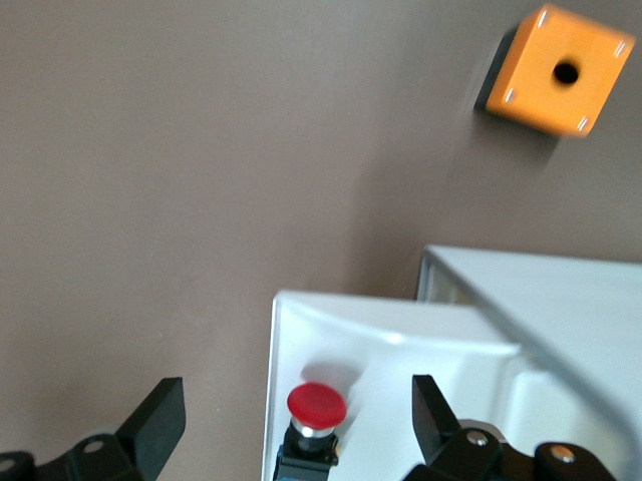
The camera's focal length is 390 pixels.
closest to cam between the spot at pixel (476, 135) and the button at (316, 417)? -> The button at (316, 417).
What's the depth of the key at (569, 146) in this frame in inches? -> No key visible.
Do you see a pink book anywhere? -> Nope.
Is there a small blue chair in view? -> Nope.
